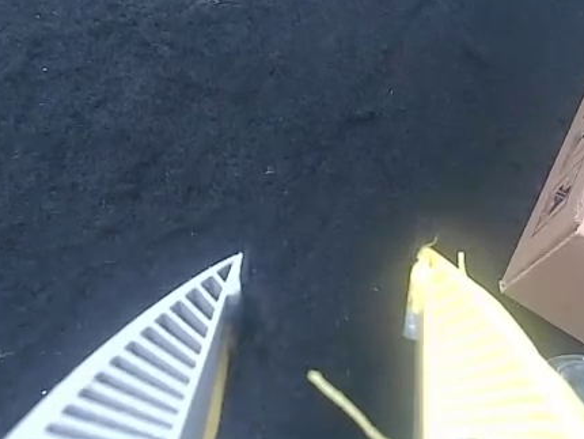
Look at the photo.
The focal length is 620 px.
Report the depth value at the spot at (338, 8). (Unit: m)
The camera is 0.270 meters from the spot at (338, 8).

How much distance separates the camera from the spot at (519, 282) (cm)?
I'd estimate 19.9 centimeters.

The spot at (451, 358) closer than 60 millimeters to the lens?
no

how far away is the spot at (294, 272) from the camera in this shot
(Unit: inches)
8.1 inches from the camera.

